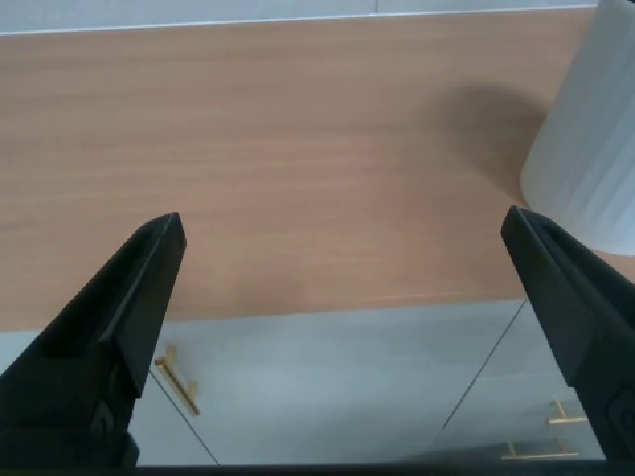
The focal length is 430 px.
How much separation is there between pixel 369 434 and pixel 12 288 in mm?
612

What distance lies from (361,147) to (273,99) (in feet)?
0.506

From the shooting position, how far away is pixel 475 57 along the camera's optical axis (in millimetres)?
670

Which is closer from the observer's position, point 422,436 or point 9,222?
point 9,222

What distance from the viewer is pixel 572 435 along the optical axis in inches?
32.06

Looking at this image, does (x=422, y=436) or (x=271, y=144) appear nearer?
(x=271, y=144)

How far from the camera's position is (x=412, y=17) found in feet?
2.543

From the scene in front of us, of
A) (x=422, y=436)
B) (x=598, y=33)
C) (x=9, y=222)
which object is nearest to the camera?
(x=598, y=33)

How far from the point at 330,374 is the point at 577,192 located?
0.327 meters

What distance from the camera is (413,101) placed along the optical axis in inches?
23.03

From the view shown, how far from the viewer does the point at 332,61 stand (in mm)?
664

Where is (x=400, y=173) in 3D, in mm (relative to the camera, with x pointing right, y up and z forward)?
(93, 71, 479)

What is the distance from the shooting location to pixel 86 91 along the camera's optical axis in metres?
0.598

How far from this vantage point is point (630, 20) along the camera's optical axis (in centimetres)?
30.6

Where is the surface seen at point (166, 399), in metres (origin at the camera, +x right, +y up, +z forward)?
(-0.190, -0.204, 0.533)

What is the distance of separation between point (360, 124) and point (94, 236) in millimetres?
333

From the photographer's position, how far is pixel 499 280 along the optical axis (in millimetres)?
378

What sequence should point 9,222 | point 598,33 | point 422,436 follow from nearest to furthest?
1. point 598,33
2. point 9,222
3. point 422,436

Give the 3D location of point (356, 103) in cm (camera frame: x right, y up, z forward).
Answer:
(5.3, 18.0, 58.0)

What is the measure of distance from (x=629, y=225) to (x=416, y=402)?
39.0 cm

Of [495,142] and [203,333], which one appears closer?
[203,333]

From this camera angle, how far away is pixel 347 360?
19.08 inches

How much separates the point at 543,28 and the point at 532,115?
285 millimetres
